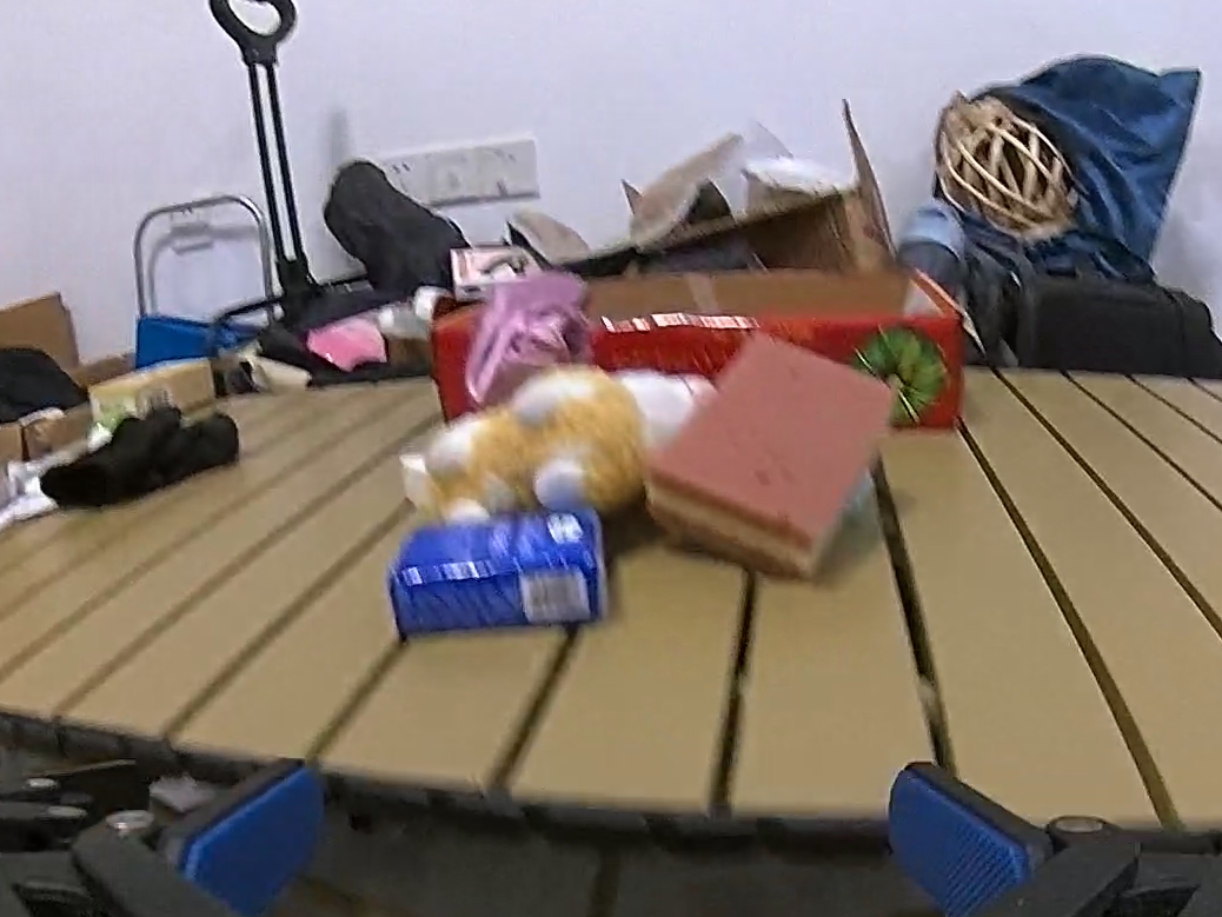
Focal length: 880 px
Someone named the side of the pink block at pixel (765, 454) that the yellow plush toy is on and got it right. Which side did they name, left or right?
(1) right (2) left
Answer:
(2)
If the pink block at pixel (765, 454) were moved slightly leftward in the frame, would it get farther from the yellow plush toy in the image?
(1) no (2) yes
Answer:
(1)
